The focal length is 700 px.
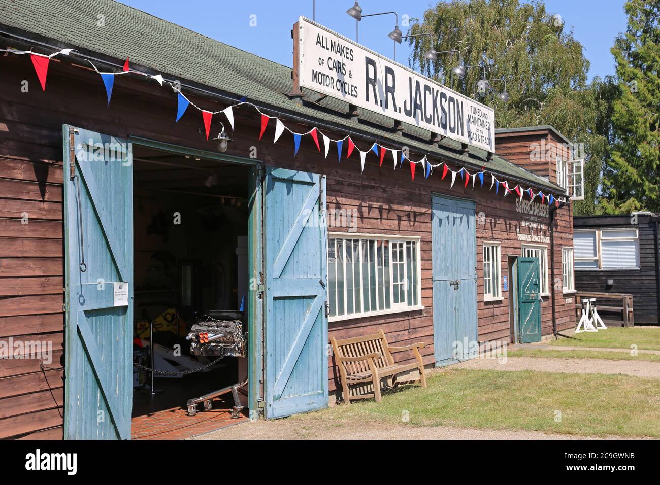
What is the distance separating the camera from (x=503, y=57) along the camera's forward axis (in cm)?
3394

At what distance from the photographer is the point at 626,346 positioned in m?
15.9

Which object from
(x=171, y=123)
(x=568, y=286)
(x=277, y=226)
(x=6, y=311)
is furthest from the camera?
(x=568, y=286)

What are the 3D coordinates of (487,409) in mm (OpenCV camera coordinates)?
(1915, 2039, 8570)

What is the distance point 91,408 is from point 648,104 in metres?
32.9

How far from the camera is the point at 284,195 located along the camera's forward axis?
8.66 m

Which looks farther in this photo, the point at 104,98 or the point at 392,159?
the point at 392,159

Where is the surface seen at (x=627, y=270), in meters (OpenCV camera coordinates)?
(9.74, 0.92, 23.05)

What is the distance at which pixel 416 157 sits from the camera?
11570 millimetres

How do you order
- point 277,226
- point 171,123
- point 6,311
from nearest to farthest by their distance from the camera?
1. point 6,311
2. point 171,123
3. point 277,226

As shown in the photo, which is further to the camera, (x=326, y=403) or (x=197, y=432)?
(x=326, y=403)

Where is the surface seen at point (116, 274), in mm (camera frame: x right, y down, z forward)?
(-1952, 289, 6414)

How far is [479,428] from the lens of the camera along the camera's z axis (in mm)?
7562

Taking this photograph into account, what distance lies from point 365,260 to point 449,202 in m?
3.36

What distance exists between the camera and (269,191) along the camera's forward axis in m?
8.45

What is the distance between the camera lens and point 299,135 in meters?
8.43

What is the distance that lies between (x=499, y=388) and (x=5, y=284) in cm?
703

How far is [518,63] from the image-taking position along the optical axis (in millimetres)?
33812

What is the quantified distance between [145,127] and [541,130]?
50.6 feet

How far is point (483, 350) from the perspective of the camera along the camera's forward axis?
14.5 metres

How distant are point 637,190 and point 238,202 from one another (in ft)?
87.2

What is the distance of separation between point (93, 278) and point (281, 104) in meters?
3.78

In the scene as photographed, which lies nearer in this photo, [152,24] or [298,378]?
[298,378]
